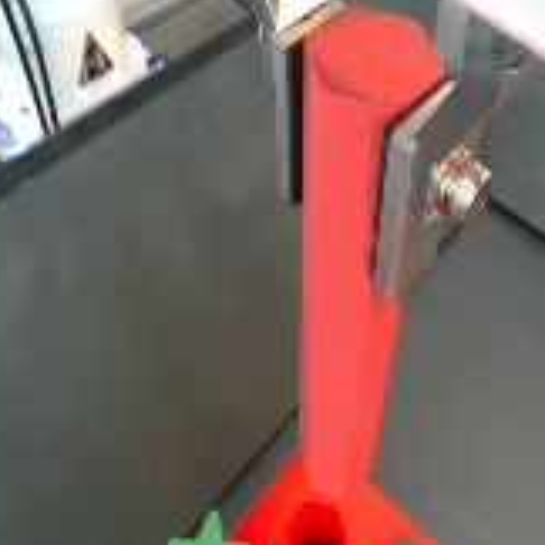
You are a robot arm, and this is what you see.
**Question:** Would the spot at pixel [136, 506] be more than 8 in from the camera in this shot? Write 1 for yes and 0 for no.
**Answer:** 1

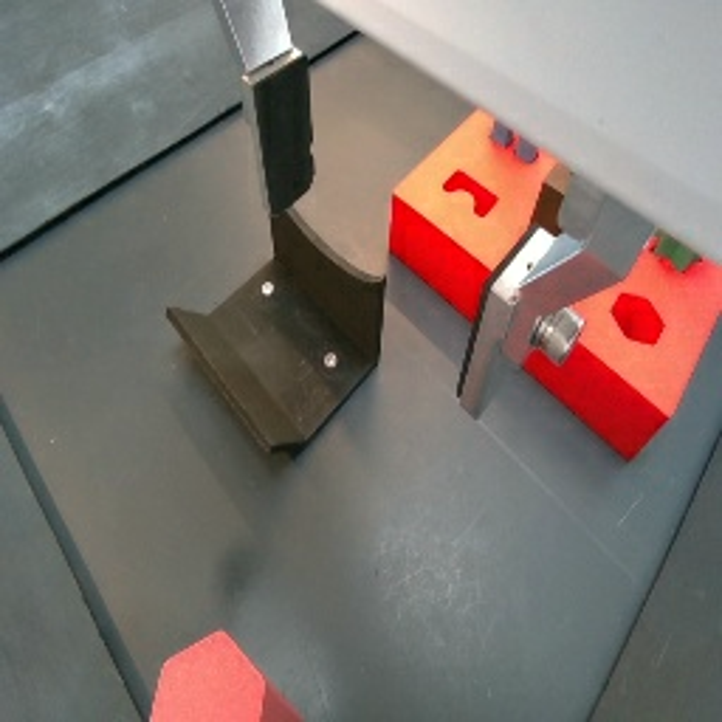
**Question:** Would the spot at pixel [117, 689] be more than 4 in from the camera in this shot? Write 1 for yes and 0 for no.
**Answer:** 1

